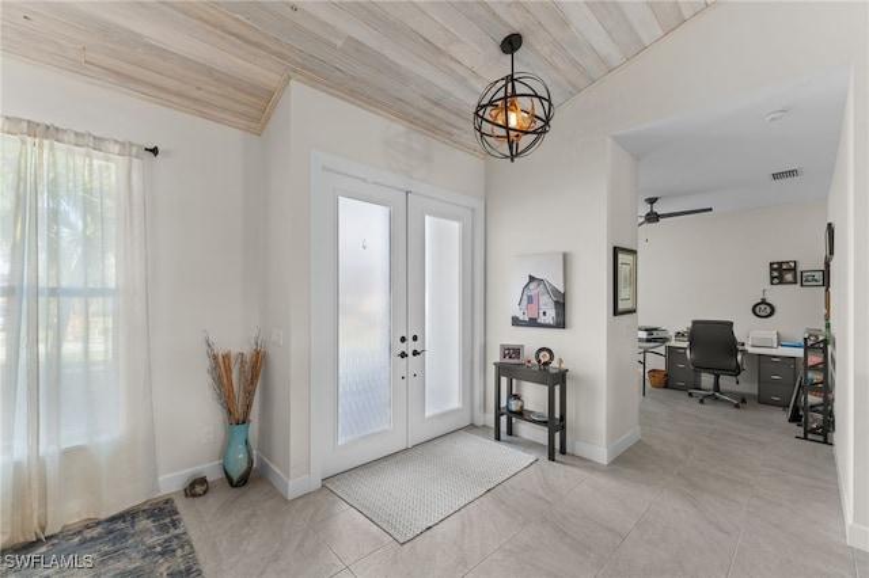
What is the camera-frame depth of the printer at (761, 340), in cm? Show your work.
Opposite edges: (747, 339), (779, 339)
Physical span across the line of sight ≈ 41.7 cm
Span in pixels = 779 - 747 = 32 px
Focal length ≈ 380 px
Depth = focal length × physical span / span in pixels = 380 × 41.7 / 32 = 495.2 cm
